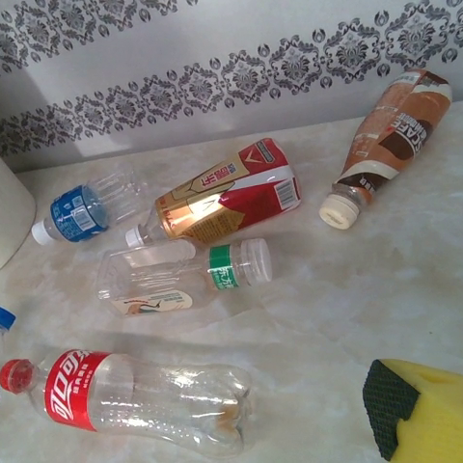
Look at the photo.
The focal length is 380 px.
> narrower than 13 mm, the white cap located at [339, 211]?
No
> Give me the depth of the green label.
329 mm
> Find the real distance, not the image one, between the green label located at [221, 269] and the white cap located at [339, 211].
118 mm
